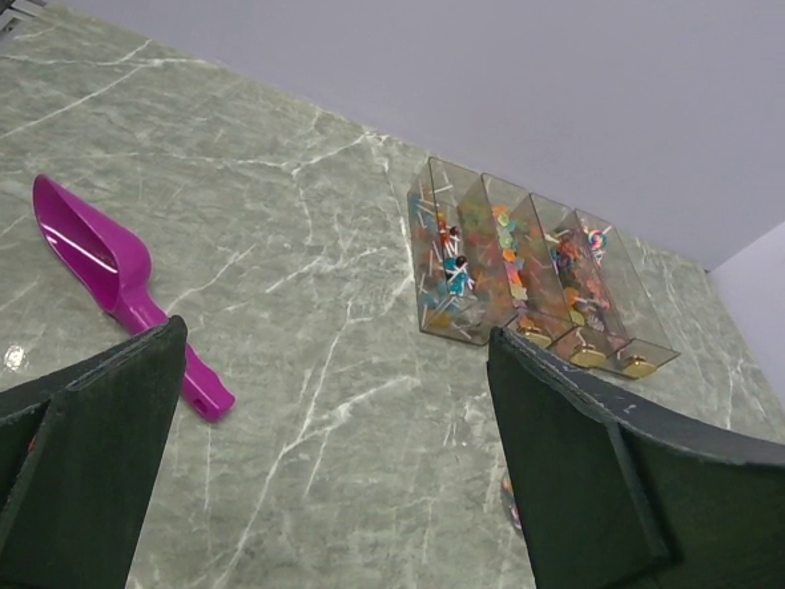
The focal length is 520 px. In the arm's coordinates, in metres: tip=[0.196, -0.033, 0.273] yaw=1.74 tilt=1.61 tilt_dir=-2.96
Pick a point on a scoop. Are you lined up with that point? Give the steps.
Scoop: at (107, 255)
Where the gripper would land if lowered straight down: (163, 549)
Gap right in the picture ≈ -0.095 m
Gap up in the picture ≈ 0.182 m
Picture right, in the arm's axes = (cos(yaw), sin(yaw)) = (cos(1.74), sin(1.74)) = (-0.168, 0.986)
Picture up, in the arm's axes = (-sin(yaw), cos(yaw)) = (-0.986, -0.168)
Move = gap right × picture right + gap up × picture up = -0.095 × (-0.168, 0.986) + 0.182 × (-0.986, -0.168) = (-0.163, -0.124) m
Goal = tip + move = (0.196, -0.033) + (-0.163, -0.124) = (0.033, -0.157) m
Length of the move = √((-0.163)² + (-0.124)²) = 0.205 m
Lined up (within 0.02 m)? 0.205 ≥ 0.02, so no
